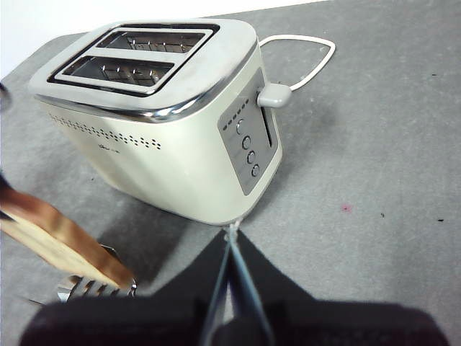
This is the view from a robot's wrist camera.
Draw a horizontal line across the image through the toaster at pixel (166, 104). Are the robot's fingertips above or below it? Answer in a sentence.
In the image, the robot's fingertips are below the toaster at pixel (166, 104).
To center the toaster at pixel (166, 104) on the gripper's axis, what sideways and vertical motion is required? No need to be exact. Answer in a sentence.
The alignment correction needed for the toaster at pixel (166, 104) in the gripper frame is 0.05 m to the left and 0.03 m up.
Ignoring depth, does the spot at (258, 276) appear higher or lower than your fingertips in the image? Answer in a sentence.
In the image, the spot at (258, 276) appears lower than the fingertips.
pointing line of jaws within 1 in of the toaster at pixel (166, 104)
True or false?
False
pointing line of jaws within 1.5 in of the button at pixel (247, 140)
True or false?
True
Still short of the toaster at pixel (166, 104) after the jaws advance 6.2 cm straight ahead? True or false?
True
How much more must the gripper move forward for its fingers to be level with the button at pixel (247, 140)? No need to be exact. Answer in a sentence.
The axial distance from the jaws to the button at pixel (247, 140) is 0.19 m.
